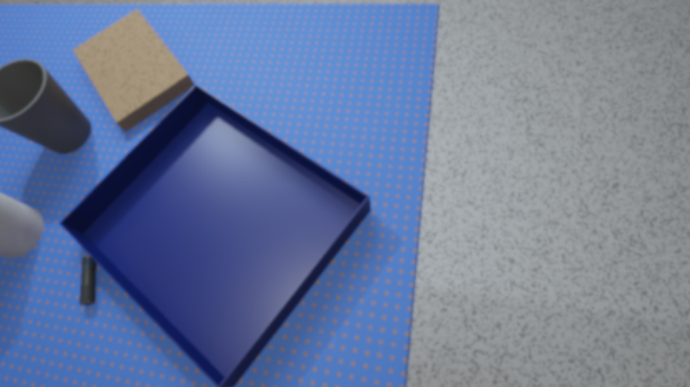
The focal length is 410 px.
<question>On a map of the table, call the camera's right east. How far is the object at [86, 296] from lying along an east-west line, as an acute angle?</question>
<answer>77 degrees.</answer>
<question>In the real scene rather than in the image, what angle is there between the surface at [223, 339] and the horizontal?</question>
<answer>0 degrees.</answer>
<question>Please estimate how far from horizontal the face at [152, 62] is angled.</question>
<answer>0 degrees.</answer>
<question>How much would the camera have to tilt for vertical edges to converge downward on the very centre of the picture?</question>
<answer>24 degrees.</answer>
